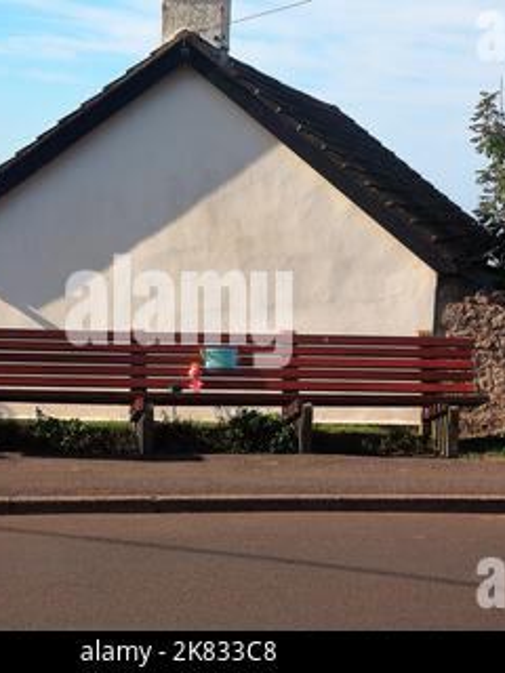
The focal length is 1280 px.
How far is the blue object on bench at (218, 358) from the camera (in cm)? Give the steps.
Endpoints: (202, 358), (239, 358)
Physical span ~ 38.6 cm
Apparent span = 239 - 202 = 37 px
Depth = focal length * physical span / apparent span = 1280 * 38.6 / 37 = 1335.4 cm
